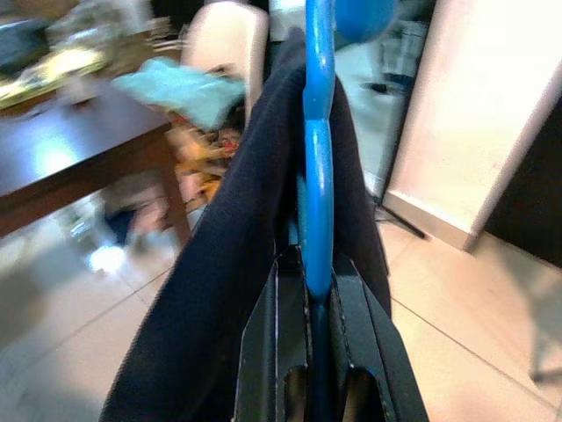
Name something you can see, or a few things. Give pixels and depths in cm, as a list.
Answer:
- blue bar (316, 176): 8.1 cm

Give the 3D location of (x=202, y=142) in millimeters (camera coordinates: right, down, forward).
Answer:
(-191, -154, 853)

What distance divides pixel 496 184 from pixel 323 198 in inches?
43.08

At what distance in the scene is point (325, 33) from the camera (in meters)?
0.081

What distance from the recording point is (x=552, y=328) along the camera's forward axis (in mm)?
960

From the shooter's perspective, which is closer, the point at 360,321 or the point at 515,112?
the point at 360,321

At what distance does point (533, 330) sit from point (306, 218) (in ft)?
3.815

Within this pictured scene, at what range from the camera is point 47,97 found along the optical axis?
2.533ft

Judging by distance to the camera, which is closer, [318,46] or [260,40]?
[318,46]

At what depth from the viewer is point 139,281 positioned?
119.6 cm

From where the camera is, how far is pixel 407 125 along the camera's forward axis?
111.6 centimetres

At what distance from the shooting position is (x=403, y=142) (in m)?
1.148

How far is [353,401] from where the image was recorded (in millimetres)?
67

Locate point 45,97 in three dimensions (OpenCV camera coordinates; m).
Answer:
(-0.520, -0.241, 0.771)

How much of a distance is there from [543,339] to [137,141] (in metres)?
1.119

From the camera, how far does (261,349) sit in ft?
0.219

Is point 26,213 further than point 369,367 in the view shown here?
Yes

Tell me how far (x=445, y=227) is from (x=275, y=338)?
4.027 feet
